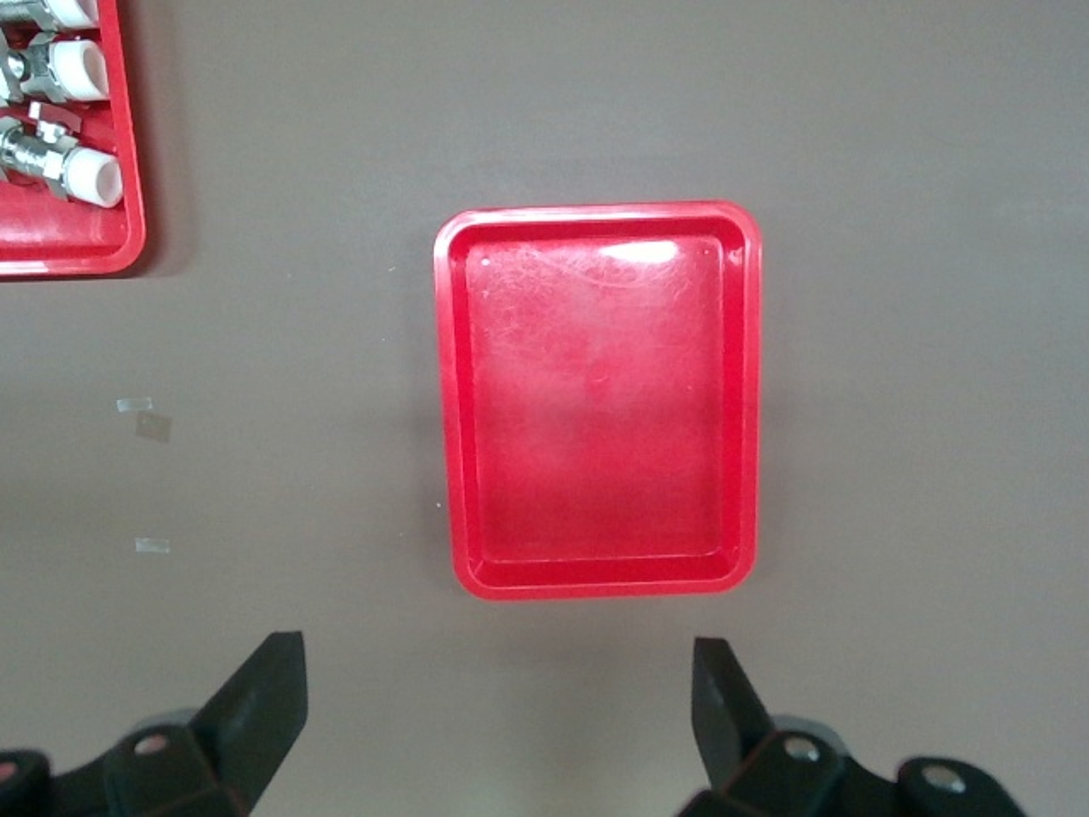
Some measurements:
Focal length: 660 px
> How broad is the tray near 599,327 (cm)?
That'd be about 26.5 centimeters.
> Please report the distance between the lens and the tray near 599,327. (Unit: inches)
About 22.3 inches.
